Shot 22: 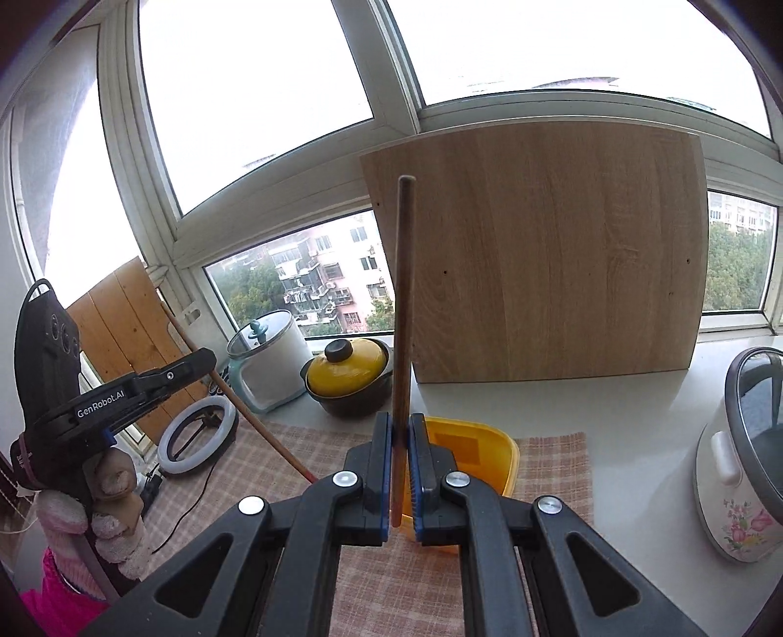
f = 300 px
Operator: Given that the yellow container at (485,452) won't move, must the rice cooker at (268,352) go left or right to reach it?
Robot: right
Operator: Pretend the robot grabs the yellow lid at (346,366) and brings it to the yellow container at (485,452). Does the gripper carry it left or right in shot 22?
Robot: right
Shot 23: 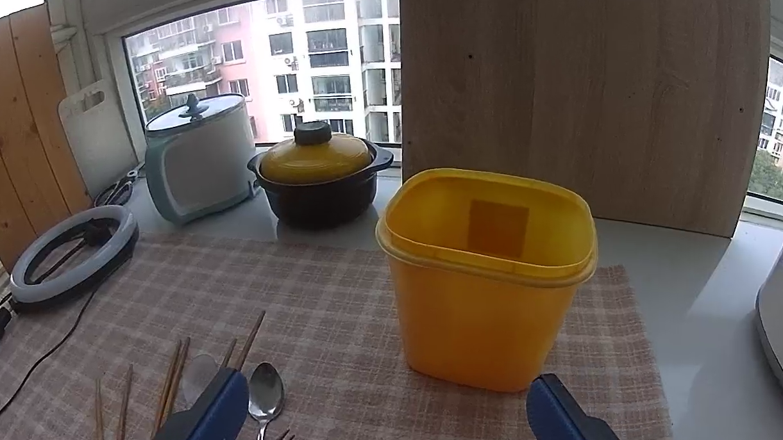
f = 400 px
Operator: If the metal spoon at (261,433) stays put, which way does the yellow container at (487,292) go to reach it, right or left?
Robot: left
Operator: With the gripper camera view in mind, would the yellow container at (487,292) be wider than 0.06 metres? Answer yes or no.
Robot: Yes.
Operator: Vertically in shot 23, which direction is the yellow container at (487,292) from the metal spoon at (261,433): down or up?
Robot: up
